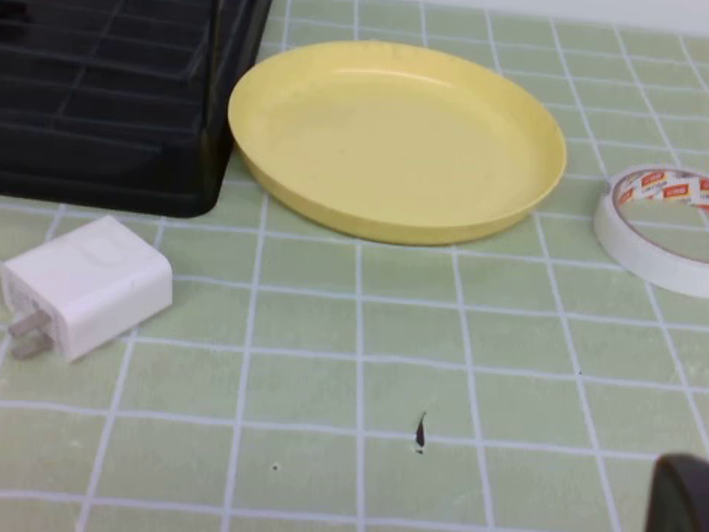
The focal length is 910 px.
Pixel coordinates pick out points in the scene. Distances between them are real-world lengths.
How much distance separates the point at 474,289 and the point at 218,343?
13.6cm

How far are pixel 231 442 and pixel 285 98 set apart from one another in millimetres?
272

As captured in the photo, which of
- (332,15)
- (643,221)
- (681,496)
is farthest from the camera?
(332,15)

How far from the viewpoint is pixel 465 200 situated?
0.521m

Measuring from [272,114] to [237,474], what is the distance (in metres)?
0.266

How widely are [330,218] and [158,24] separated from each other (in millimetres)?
201

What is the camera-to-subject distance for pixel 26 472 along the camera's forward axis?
1.122 feet

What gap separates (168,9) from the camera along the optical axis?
0.601 m

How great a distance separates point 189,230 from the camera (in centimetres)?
46.6

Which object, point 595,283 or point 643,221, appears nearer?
point 595,283

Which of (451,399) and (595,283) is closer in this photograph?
(451,399)

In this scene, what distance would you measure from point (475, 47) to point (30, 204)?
356mm

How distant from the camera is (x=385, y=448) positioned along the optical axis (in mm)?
374

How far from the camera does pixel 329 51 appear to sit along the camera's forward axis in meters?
0.599

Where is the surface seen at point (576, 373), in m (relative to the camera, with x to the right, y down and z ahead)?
(0.104, 0.051, 0.425)

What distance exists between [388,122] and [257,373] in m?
0.236

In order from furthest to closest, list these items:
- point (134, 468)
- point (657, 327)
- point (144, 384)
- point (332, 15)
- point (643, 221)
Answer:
point (332, 15) > point (643, 221) > point (657, 327) > point (144, 384) > point (134, 468)

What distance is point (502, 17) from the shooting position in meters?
0.723

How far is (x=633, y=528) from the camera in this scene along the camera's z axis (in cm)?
36.3

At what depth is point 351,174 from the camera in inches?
20.65

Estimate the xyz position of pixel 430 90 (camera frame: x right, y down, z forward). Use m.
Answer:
(0.051, -0.117, 0.609)

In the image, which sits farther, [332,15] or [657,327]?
[332,15]

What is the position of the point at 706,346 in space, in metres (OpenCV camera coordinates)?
(0.175, 0.040, 0.454)
